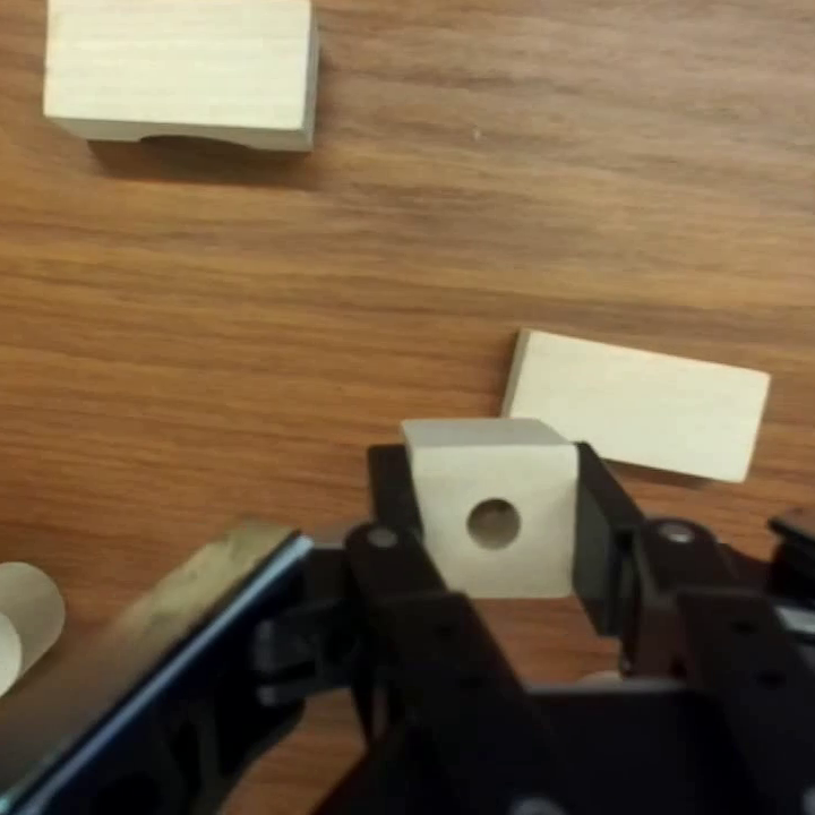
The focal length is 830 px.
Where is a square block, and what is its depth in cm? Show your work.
Position in the image: (162, 66)
Edges: (45, 75), (316, 75)
Size in the image = 316 - 45 = 271 px
Real size ≈ 6.5 cm
Depth = focal length * real size / size in the image = 830 * 6.5 / 271 = 19.9 cm
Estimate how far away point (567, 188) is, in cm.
22.0
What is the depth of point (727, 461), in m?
0.207
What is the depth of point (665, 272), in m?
0.221
